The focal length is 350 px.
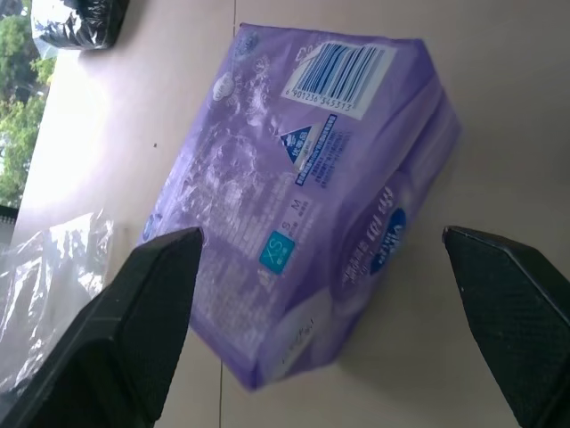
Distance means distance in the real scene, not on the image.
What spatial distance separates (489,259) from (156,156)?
0.239 meters

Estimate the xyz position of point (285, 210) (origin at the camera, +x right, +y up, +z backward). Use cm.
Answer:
(0.0, 0.1, -11.0)

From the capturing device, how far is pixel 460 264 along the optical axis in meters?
0.091

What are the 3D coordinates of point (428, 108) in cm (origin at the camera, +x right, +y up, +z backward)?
(4.5, 3.4, -10.9)

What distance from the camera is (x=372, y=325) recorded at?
0.134 m

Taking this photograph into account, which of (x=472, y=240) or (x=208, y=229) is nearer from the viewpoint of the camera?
(x=472, y=240)

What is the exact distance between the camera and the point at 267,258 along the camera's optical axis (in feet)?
0.360

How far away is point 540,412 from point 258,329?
7.0 cm

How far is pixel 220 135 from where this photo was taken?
139mm

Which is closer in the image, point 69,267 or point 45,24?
point 69,267

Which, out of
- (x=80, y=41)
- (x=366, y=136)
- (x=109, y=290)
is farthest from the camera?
(x=80, y=41)

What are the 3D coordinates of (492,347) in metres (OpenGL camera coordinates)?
(0.047, -0.030, -0.079)

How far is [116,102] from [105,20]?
11.3cm

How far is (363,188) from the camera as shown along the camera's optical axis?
103 mm

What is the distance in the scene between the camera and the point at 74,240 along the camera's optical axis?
299 mm

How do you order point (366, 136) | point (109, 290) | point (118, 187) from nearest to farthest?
point (109, 290), point (366, 136), point (118, 187)

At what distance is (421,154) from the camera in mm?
117

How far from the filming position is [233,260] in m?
0.118

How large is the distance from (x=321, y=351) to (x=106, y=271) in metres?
0.203

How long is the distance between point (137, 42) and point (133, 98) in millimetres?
69

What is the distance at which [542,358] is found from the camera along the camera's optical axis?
63mm

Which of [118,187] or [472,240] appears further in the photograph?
[118,187]

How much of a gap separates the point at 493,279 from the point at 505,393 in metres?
0.024
